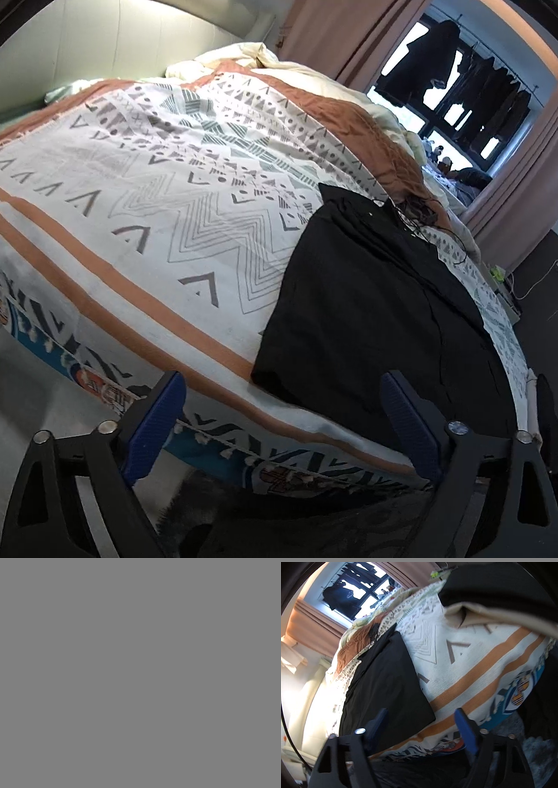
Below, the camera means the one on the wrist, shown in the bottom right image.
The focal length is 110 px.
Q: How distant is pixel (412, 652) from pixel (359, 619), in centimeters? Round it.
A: 110 centimeters.
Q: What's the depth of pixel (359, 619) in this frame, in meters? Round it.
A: 0.88 meters.
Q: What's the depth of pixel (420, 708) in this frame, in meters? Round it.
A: 0.15 meters.
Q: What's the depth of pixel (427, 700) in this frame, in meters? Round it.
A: 0.15 meters.
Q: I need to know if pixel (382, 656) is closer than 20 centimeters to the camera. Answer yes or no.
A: No.
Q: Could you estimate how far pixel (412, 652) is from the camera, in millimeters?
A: 236 millimeters.
